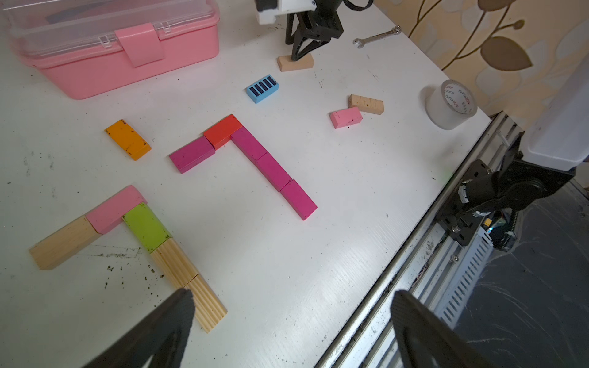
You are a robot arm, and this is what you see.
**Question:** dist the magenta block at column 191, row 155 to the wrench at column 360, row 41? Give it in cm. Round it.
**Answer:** 47

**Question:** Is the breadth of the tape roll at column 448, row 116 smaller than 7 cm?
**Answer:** no

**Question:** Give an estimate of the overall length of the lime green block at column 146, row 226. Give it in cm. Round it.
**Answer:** 6

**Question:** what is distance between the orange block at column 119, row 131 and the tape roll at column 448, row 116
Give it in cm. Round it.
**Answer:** 61

